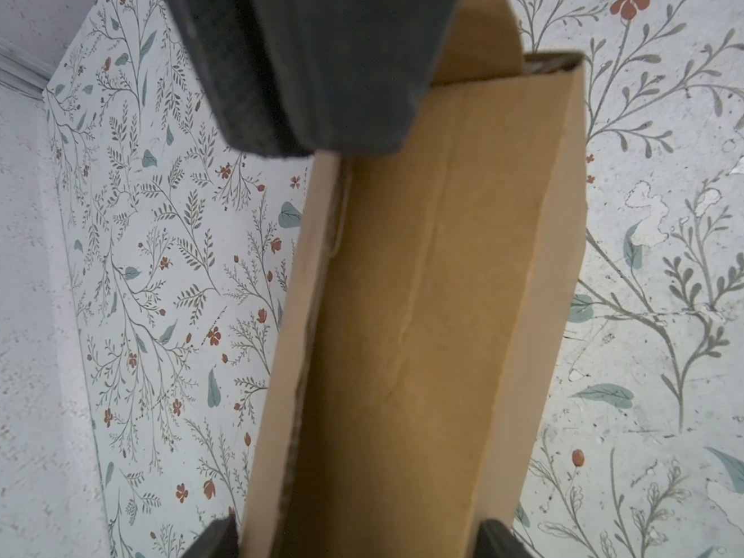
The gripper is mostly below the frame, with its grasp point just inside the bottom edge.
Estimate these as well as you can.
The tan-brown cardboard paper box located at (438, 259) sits 3 inches from the gripper's fingertips.
